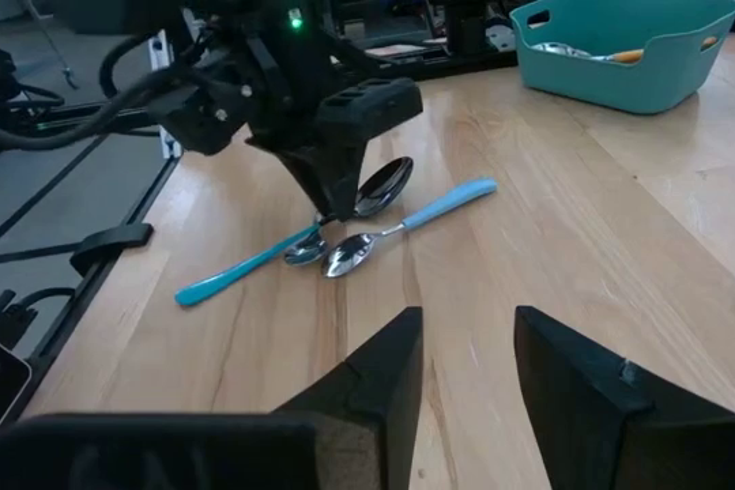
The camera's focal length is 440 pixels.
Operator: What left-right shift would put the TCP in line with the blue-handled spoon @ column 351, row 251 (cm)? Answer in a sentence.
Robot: To line the gripper up with the blue-handled spoon @ column 351, row 251, it needs to move 6.3 centimetres to the left.
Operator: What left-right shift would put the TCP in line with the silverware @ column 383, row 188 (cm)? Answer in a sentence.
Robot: To line the gripper up with the silverware @ column 383, row 188, it needs to move 4.5 centimetres to the left.
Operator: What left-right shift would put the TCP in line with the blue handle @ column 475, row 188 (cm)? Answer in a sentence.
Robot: To line the gripper up with the blue handle @ column 475, row 188, it needs to move 2.8 centimetres to the right.
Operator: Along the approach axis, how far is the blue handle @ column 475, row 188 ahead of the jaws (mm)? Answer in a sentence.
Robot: Along the tool axis, the blue handle @ column 475, row 188 sits beyond the tool tip by 246 millimetres.
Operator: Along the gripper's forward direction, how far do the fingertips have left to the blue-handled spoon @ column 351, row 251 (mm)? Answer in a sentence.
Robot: The forward distance from the fingertips along the approach axis to the blue-handled spoon @ column 351, row 251 is 190 millimetres.
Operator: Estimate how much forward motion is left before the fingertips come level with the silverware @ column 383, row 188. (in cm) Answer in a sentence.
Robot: Projected onto the approach axis, the distance from the fingertips to the silverware @ column 383, row 188 comes to 24.2 centimetres.
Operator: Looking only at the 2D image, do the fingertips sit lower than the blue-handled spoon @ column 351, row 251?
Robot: Yes.
